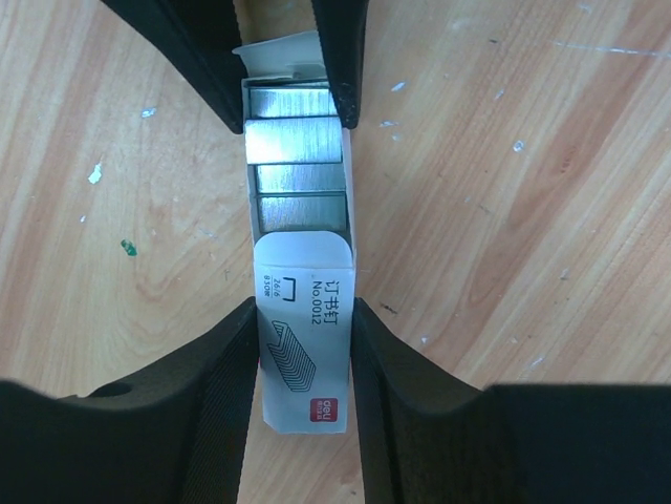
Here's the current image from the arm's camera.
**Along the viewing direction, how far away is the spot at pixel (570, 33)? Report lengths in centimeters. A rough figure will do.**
13 centimeters

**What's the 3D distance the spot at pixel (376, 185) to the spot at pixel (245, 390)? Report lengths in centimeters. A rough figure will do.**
7 centimeters

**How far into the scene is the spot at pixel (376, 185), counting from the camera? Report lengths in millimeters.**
140 millimeters

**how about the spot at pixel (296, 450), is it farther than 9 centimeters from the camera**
Yep

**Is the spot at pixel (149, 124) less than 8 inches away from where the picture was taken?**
Yep

